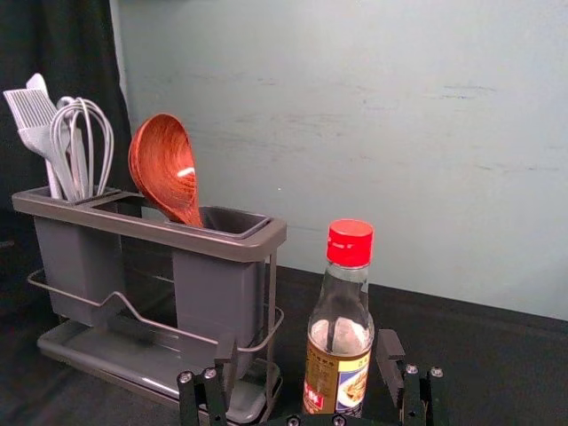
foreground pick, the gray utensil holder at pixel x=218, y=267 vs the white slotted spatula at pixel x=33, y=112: the gray utensil holder
